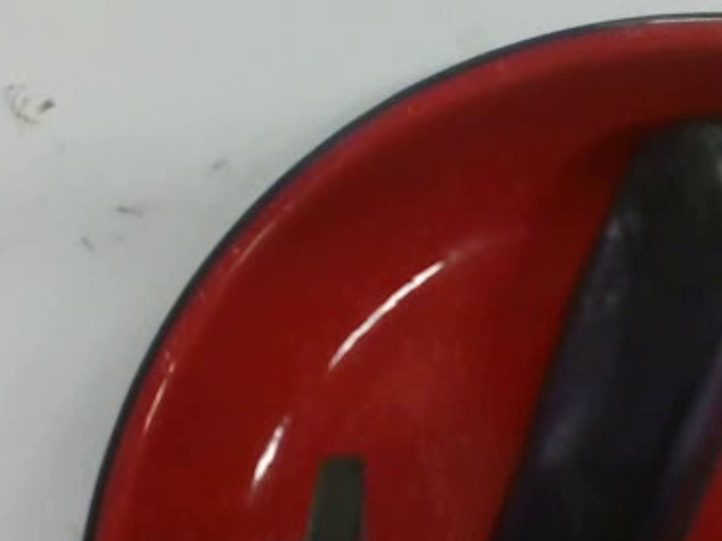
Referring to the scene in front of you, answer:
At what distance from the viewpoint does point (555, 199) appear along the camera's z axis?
0.27 meters

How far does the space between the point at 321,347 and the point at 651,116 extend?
0.09 m

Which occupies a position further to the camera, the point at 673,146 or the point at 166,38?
the point at 166,38

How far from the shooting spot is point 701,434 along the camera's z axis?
239 millimetres

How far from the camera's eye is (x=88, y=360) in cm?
28.6

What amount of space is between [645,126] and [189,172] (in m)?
0.11

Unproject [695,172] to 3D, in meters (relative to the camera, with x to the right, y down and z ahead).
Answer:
(0.070, -0.021, 0.251)

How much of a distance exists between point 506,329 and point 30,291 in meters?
0.12

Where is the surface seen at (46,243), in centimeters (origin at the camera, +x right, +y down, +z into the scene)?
(-7.6, -0.7, 29.9)

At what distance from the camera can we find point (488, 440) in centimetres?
26.5

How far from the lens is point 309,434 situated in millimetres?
273

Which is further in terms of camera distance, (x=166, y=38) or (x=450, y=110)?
(x=166, y=38)

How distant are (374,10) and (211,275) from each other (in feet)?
0.29

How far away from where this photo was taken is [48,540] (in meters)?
0.27

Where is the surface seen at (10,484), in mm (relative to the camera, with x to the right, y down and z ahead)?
(-79, 49, 280)

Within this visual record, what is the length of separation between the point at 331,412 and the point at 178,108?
8.9 cm

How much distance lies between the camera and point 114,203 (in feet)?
0.98

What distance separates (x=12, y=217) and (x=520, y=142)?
128mm

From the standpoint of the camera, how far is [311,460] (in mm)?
271

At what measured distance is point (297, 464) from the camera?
27.1cm

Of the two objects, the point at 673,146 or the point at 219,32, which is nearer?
the point at 673,146
